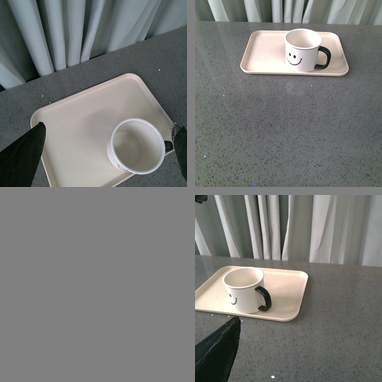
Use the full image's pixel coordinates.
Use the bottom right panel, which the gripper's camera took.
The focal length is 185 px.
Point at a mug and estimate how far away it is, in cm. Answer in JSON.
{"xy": [244, 290], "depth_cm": 40.2}
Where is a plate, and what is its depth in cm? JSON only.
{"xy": [288, 288], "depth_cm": 54.6}
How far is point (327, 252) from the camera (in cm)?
65.5
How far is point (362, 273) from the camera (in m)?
0.62
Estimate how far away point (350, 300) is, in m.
0.50
